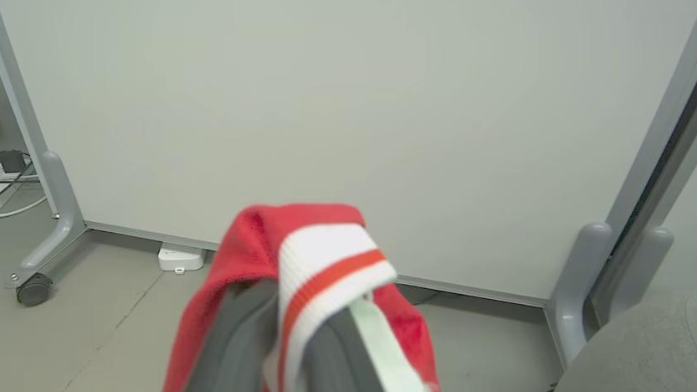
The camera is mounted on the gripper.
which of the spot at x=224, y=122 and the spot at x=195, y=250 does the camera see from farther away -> The spot at x=195, y=250
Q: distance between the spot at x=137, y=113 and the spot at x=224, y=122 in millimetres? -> 157 mm
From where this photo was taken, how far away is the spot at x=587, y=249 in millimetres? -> 643 mm
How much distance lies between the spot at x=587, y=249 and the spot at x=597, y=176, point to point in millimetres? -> 119 mm
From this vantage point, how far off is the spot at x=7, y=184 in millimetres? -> 1005 mm
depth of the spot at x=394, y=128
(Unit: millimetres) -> 594 mm
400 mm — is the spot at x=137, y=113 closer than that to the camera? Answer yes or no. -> No
